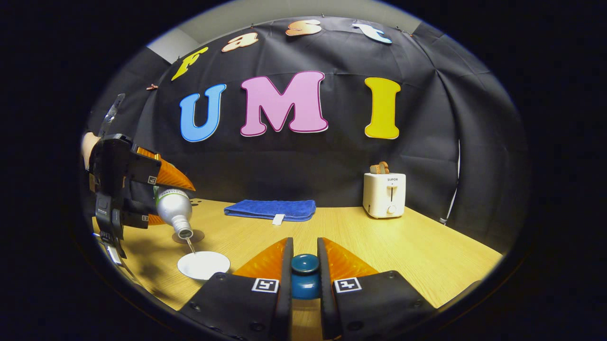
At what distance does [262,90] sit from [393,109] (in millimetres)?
589

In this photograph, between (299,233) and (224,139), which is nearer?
(299,233)

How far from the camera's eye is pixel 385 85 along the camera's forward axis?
18.97 inches

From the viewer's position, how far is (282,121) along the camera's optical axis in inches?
23.98

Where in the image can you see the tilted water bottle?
[174,209]

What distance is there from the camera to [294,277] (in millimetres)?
84

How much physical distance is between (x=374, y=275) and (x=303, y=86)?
701mm

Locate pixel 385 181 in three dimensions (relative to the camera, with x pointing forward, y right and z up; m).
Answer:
(0.433, 0.258, -0.024)

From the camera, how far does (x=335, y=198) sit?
68.3cm

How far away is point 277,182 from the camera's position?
0.693 m

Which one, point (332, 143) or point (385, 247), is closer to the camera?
point (385, 247)

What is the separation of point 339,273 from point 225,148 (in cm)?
74.9

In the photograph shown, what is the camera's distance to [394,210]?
0.421m

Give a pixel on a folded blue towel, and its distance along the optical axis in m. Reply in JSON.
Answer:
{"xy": [270, 209], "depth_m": 0.601}

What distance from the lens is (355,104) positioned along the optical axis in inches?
21.61

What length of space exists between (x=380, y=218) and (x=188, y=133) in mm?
1019

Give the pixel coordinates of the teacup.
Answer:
[204, 264]

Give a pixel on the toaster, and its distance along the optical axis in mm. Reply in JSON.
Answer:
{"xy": [385, 193], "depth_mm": 437}

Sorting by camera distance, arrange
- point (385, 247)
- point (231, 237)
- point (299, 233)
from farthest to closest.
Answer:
1. point (299, 233)
2. point (231, 237)
3. point (385, 247)

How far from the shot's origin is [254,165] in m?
0.679

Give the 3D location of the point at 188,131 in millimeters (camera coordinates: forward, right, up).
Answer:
(631, -644, 269)
